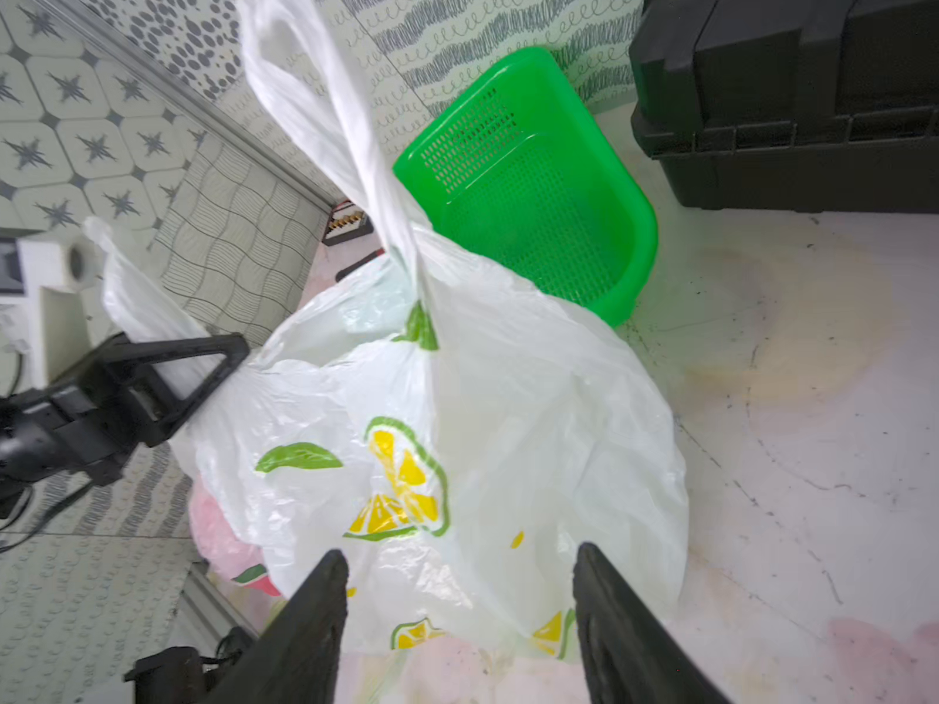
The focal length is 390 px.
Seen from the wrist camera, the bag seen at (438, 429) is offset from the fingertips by 0.8 cm to the left.
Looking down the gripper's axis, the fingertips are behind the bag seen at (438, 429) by 7.3 cm.
